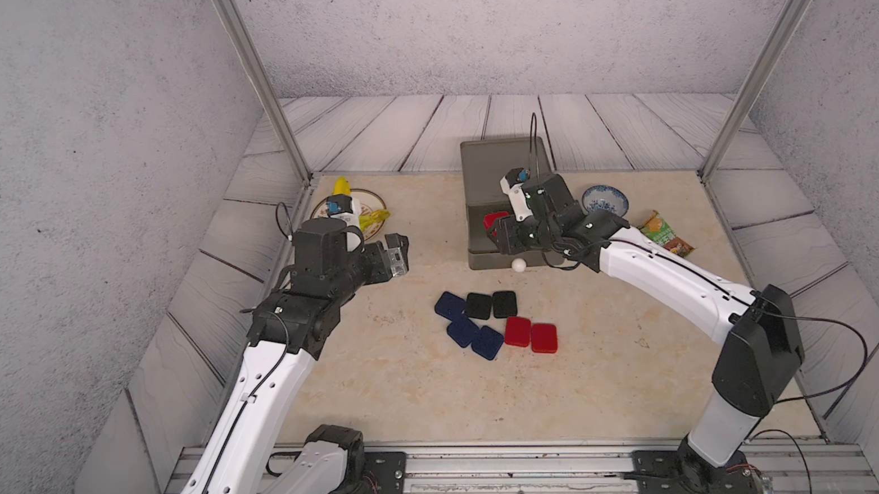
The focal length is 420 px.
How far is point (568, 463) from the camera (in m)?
0.762
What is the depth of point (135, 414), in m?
0.669
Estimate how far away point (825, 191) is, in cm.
84.5
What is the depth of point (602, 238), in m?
0.581
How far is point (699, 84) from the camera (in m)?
1.060
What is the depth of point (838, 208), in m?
0.815
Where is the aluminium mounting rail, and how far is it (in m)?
(794, 475), 0.758 m
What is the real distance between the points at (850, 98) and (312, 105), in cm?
116.4
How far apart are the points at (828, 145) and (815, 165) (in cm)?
5.7
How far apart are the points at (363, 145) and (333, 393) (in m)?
0.653
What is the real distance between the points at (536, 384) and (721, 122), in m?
0.840
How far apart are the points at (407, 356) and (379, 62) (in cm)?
67.7
